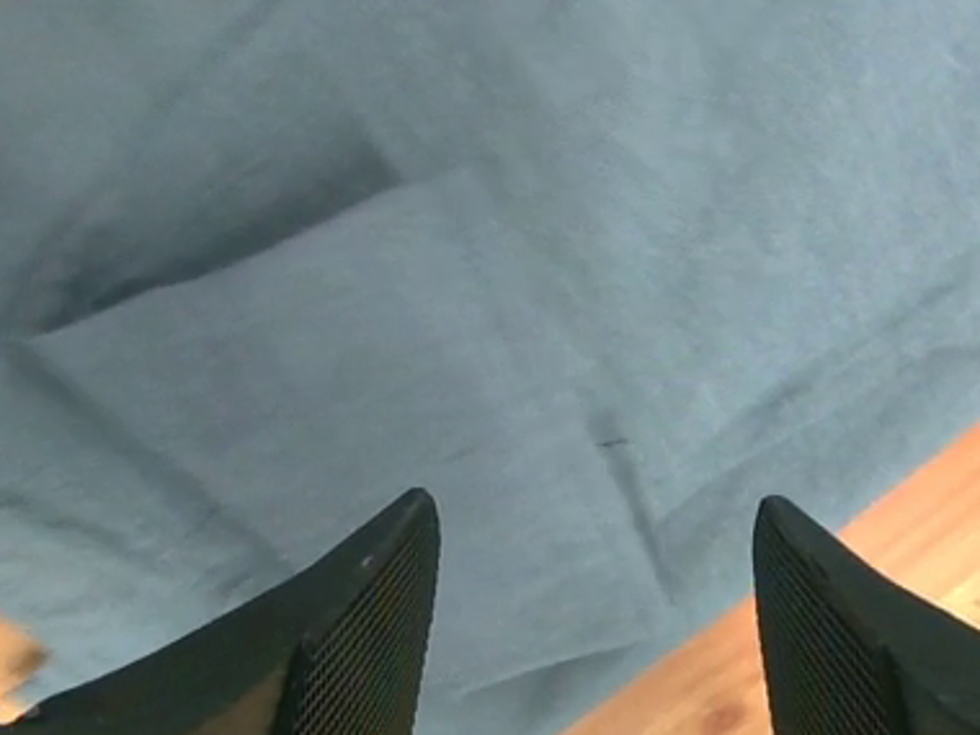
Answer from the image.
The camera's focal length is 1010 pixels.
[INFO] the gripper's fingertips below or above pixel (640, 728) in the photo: Above.
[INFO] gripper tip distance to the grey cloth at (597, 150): 4.1 in.
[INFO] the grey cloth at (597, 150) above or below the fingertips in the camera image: Above.
